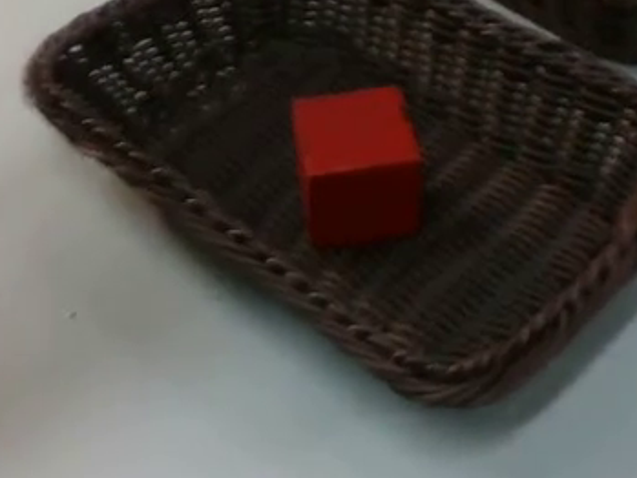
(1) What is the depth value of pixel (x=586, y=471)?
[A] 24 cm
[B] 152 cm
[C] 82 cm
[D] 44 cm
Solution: D
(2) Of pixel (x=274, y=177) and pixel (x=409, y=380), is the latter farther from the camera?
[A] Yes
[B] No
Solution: B
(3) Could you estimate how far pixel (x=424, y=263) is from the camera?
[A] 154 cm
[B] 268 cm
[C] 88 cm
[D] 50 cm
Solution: D
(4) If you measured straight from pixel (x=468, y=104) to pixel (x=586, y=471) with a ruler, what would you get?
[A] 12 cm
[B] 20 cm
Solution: B
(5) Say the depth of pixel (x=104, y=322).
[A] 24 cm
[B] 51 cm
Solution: B
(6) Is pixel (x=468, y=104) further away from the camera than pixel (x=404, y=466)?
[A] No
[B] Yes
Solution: B
